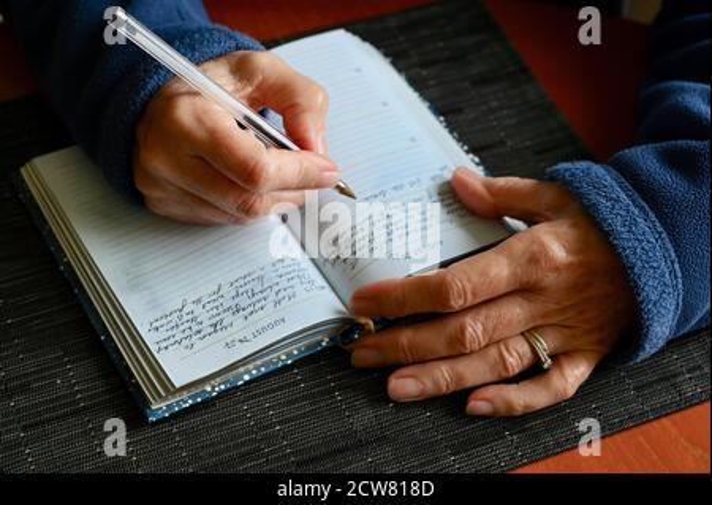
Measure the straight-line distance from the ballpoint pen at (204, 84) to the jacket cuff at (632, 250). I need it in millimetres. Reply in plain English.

The Euclidean distance from the ballpoint pen at (204, 84) to the jacket cuff at (632, 250) measures 239 mm.

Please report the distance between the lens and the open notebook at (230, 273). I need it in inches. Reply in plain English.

Seen from the camera, the open notebook at (230, 273) lies at a depth of 32.0 in.

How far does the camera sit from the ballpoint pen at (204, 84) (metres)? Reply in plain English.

In this image, the depth of the ballpoint pen at (204, 84) is roughly 0.787 m.

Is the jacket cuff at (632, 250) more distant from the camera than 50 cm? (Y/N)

Y.

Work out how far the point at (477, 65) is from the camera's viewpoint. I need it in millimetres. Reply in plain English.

Measured from the camera, the point at (477, 65) is 958 mm away.

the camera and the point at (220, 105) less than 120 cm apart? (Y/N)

Y.

